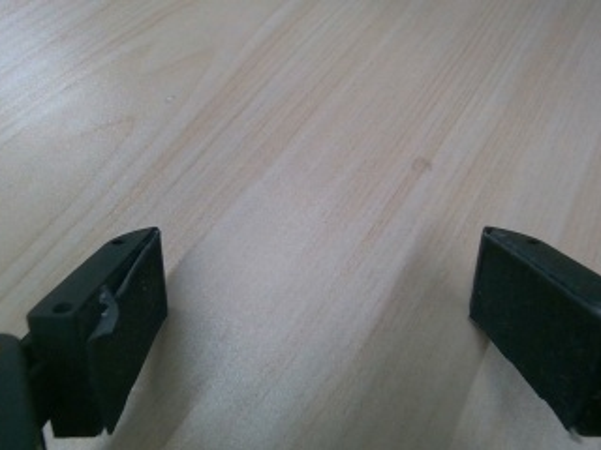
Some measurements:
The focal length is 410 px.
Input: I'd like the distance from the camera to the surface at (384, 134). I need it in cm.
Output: It's roughly 13.3 centimeters from the lens.
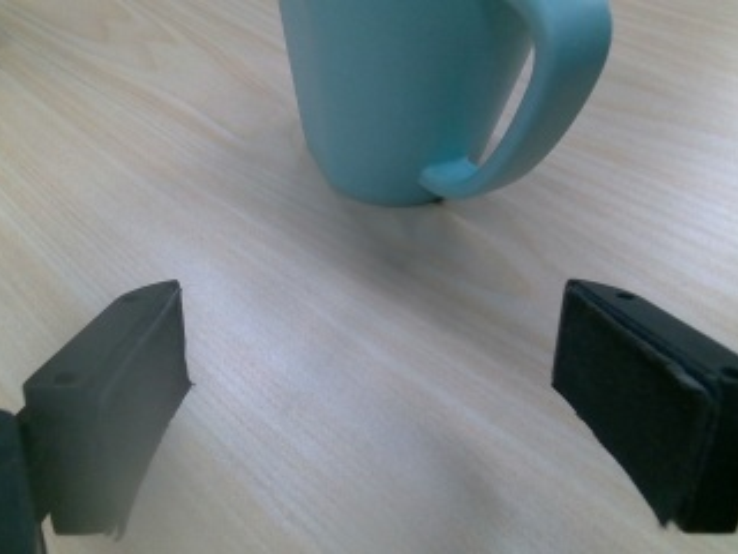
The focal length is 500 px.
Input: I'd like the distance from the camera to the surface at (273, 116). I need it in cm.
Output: It's roughly 21.7 centimeters from the lens.
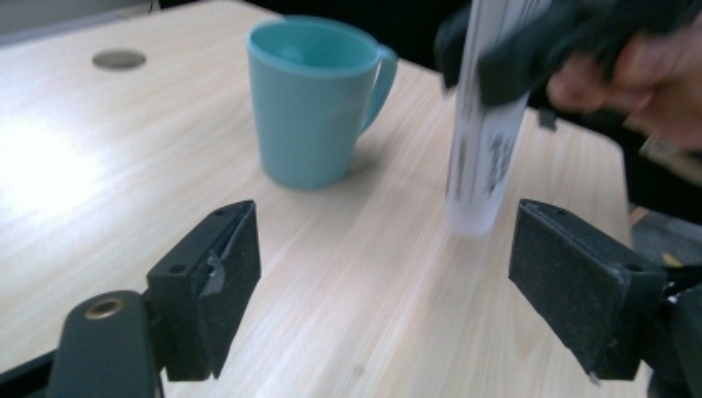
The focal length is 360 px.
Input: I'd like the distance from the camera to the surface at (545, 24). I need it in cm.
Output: It's roughly 11.8 centimeters from the lens.
